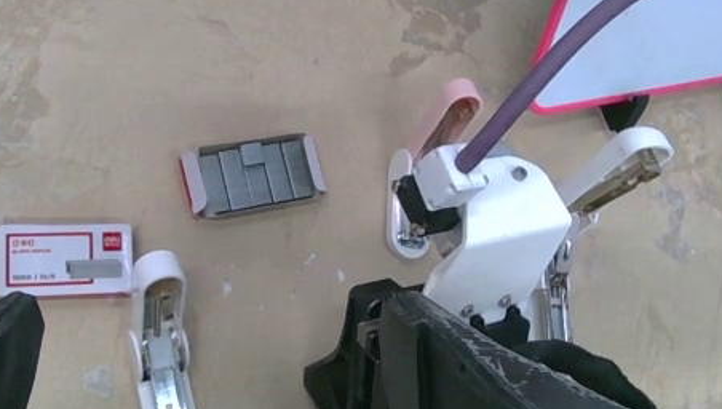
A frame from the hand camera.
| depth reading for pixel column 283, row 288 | 39.8cm. |
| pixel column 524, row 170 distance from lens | 27.8cm. |
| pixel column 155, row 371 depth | 34.0cm. |
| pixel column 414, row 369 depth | 13.1cm. |
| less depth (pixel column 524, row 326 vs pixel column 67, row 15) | Pixel column 524, row 326. |
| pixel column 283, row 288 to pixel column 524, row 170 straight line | 17.3cm. |
